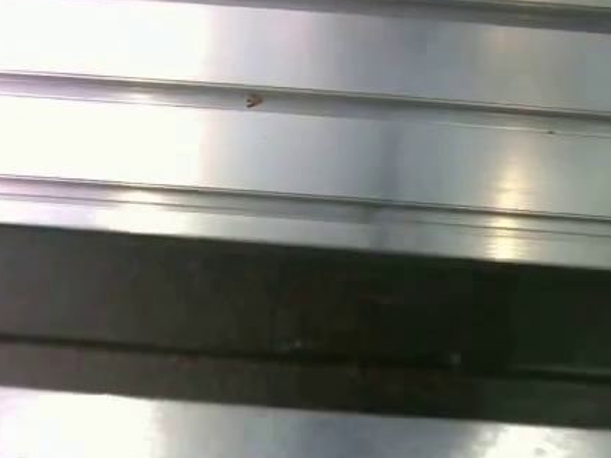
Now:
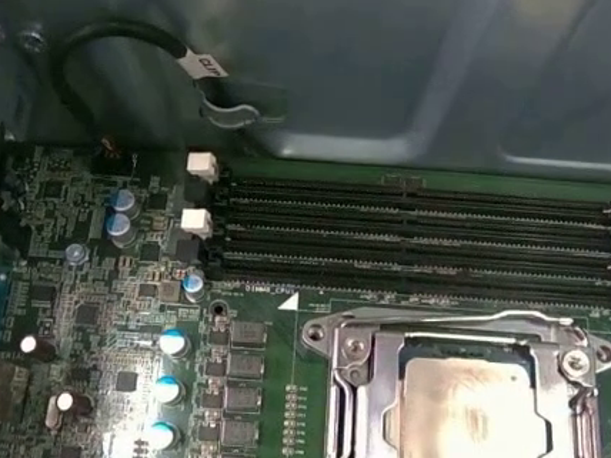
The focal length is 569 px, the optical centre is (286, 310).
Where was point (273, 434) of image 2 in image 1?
out of view
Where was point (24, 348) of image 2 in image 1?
out of view
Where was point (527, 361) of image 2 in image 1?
out of view
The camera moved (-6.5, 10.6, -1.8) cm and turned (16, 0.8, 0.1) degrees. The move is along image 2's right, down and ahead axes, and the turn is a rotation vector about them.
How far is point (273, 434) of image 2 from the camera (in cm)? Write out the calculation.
Same point in image 1: out of view, so can't triangulate
Estimated depth ≈ 17.5 cm
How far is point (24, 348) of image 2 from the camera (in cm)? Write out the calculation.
Same point in image 1: out of view, so can't triangulate
Estimated depth ≈ 17.0 cm
